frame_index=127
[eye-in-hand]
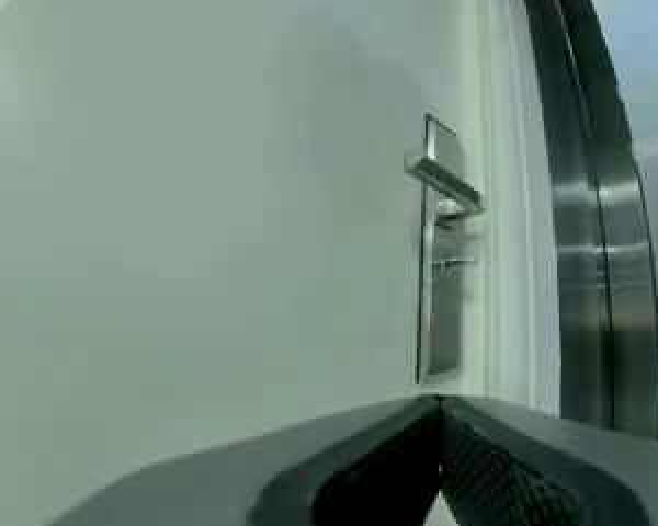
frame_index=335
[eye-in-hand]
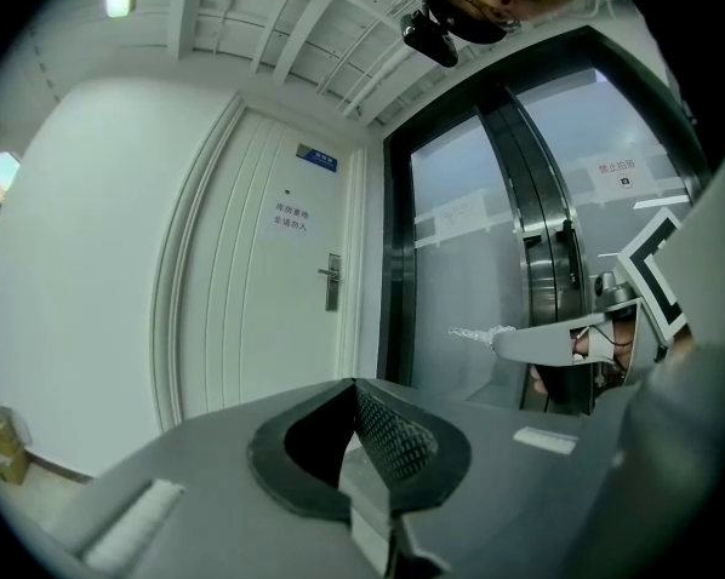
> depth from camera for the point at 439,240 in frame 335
about 101.4 centimeters
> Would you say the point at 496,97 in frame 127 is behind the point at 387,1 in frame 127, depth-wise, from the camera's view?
yes
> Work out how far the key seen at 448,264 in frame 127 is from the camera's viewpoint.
about 36.7 centimeters
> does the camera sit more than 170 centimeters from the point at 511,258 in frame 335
no
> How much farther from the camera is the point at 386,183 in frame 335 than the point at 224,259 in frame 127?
104.0 centimeters
